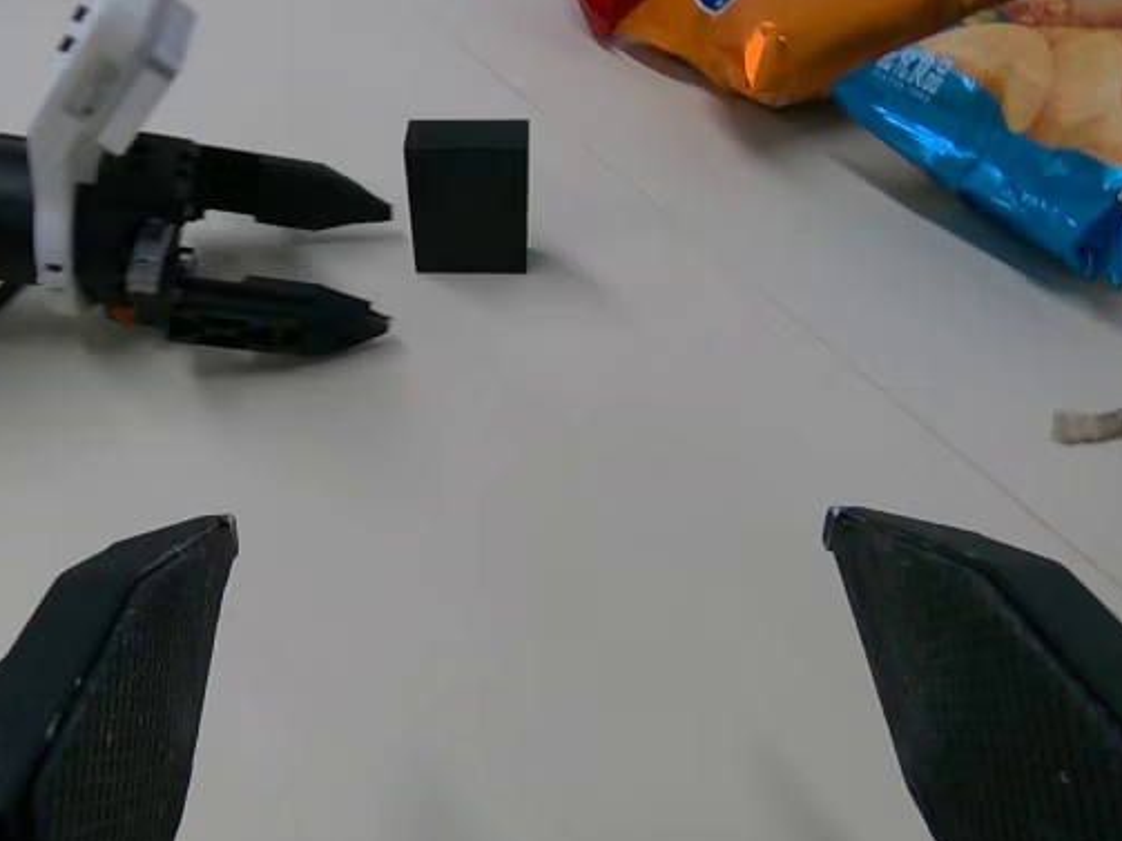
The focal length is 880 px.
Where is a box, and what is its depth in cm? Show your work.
Location: (471, 195)
Opposite edges: (467, 121), (467, 273)
Span in the image = 273 - 121 = 152 px
Actual span: about 5.7 cm
Distance = focal length * actual span / span in the image = 880 * 5.7 / 152 = 33.0 cm
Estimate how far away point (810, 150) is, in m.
0.401
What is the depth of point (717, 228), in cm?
36.4
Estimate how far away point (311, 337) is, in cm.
30.4
